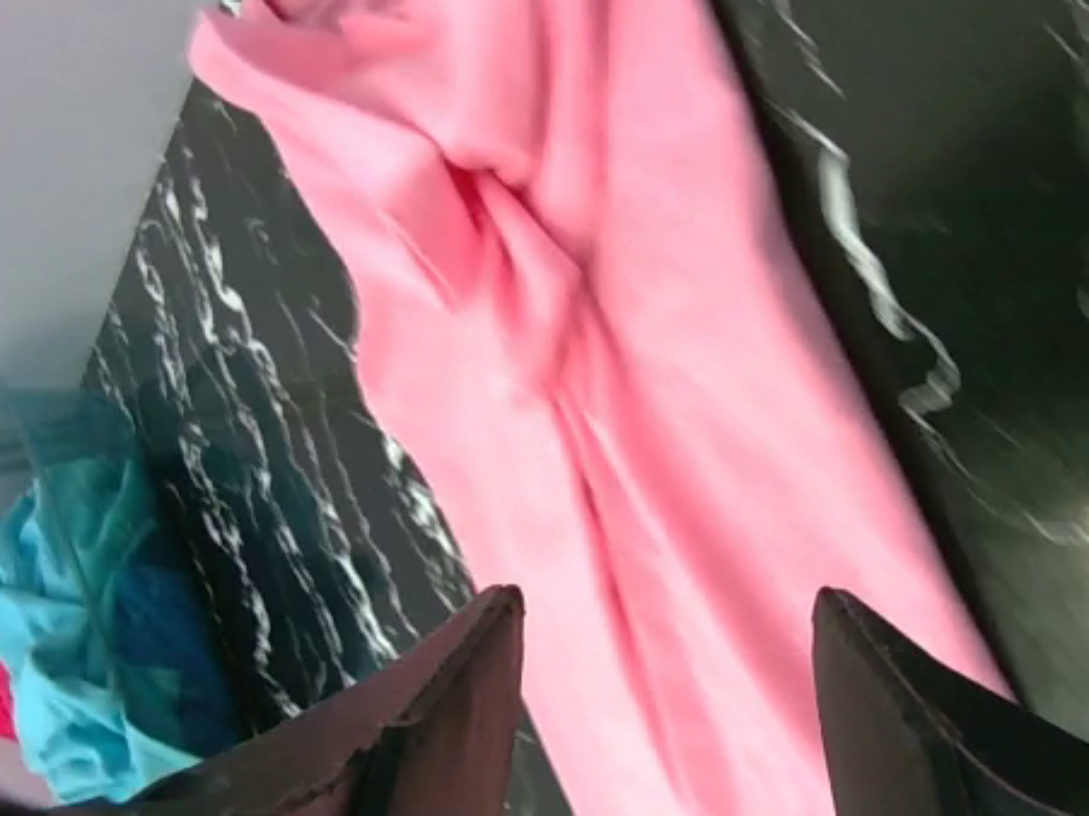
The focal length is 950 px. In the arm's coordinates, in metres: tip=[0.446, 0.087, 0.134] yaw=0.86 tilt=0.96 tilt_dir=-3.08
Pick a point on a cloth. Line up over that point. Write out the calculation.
Cloth: at (491, 90)
Where the gripper would land: (1015, 481)
Error right in the image ≈ -0.148 m
Error up in the image ≈ 0.103 m
Image right, in the arm's axes = (cos(yaw), sin(yaw)) = (cos(0.86), sin(0.86)) = (0.652, 0.758)
Image up, in the arm's axes = (-sin(yaw), cos(yaw)) = (-0.758, 0.652)
Move = error right × image right + error up × image up = -0.148 × (0.652, 0.758) + 0.103 × (-0.758, 0.652) = (-0.175, -0.045) m
Goal = tip + move = (0.446, 0.087) + (-0.175, -0.045) = (0.271, 0.042) m
Length of the move = √((-0.175)² + (-0.045)²) = 0.181 m
Lined up to begin with (within 0.02 m)? 0.181 ≥ 0.02, so no
